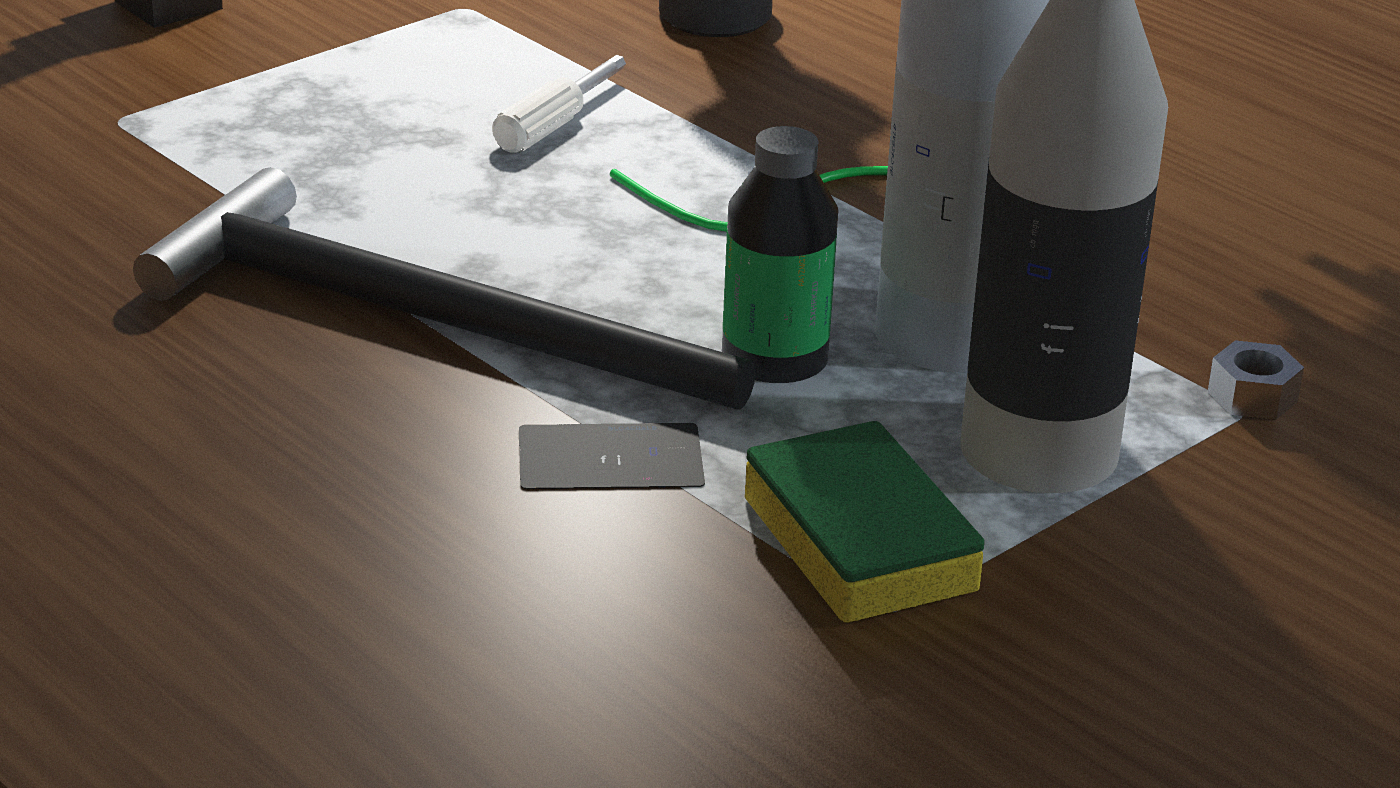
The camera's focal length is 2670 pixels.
If you measured from the camera, would the card at (610, 456) or the screwdriver at (548, 108) be closer? Answer: The card.
How far is the card at (610, 456) to the bottle at (781, 260) (meters)? Answer: About 0.13 meters.
Along the viewing direction, how far away is pixel (642, 615) (meters)? Answer: About 1.16 meters.
What's the distance from my viewpoint to the sponge at (863, 521) (meters)? Answer: About 1.18 meters.
Say the depth of the bottle at (781, 260). Measure in meters. Answer: About 1.29 meters.
What's the 3D distance the screwdriver at (548, 108) to the sponge at (863, 521) (meters)? Answer: About 0.45 meters.
Let me know the depth of pixel (918, 332). Measure in meters. Answer: About 1.33 meters.
Tell me how far it is between pixel (809, 476) and pixel (760, 238). Measure in meters. Answer: About 0.14 meters.
